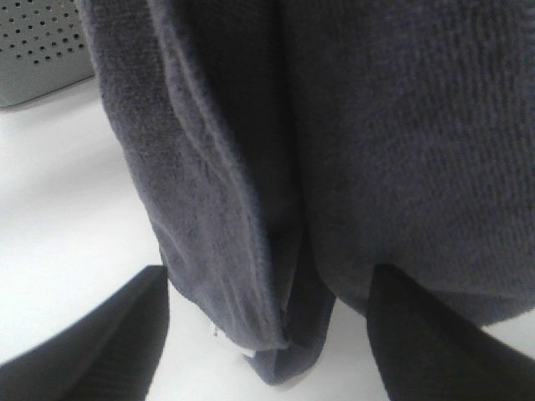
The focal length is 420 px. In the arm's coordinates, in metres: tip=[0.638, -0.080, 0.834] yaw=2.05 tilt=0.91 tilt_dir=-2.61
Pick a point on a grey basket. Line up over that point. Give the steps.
Grey basket: at (43, 49)
Spot straight below the gripper: (276, 354)
Error right in the image ≈ -0.178 m
Error up in the image ≈ 0.231 m
Image right, in the arm's axes = (cos(yaw), sin(yaw)) = (cos(2.05), sin(2.05)) = (-0.461, 0.887)
Image up, in the arm's axes = (-sin(yaw), cos(yaw)) = (-0.887, -0.461)
Move = error right * image right + error up * image up = -0.178 * (-0.461, 0.887) + 0.231 * (-0.887, -0.461) = (-0.123, -0.264) m
Goal = tip + move = (0.638, -0.080) + (-0.123, -0.264) = (0.515, -0.344) m
Distance to move = sqrt((-0.123)^2 + (-0.264)^2) = 0.291 m
Lined up before moving (within 0.02 m)? 0.291 >= 0.02, so no
